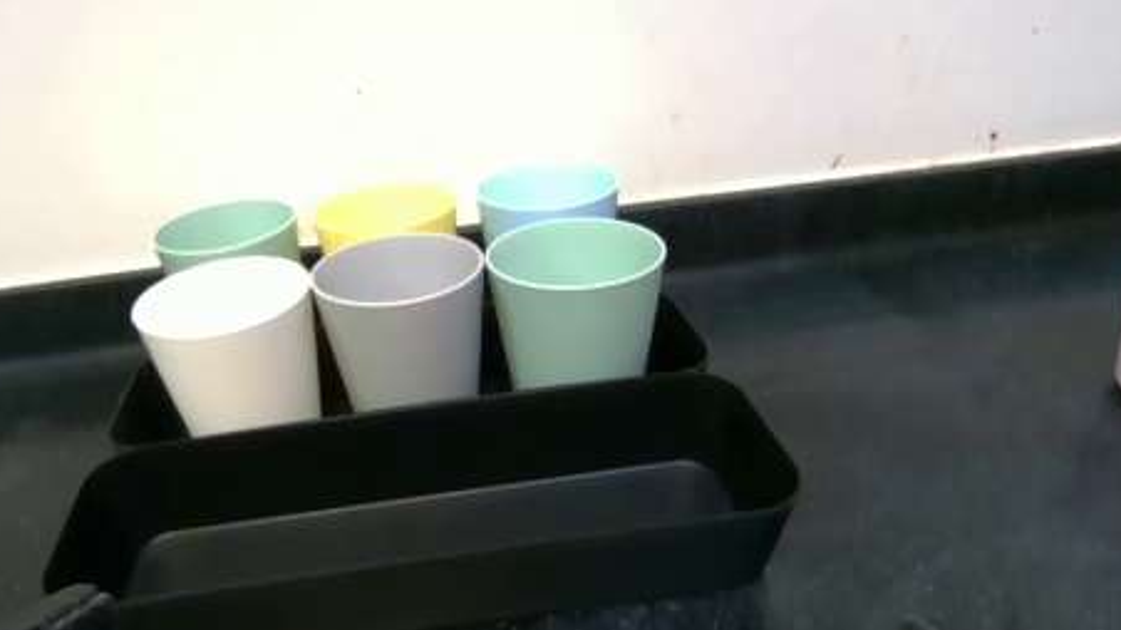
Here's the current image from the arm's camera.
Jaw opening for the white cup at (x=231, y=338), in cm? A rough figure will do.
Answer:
6
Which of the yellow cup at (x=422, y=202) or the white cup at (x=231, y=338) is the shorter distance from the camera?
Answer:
white cup
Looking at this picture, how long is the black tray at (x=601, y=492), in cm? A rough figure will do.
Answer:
26
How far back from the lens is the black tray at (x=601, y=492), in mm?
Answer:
332
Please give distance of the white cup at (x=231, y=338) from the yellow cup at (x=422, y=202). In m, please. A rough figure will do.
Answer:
0.16
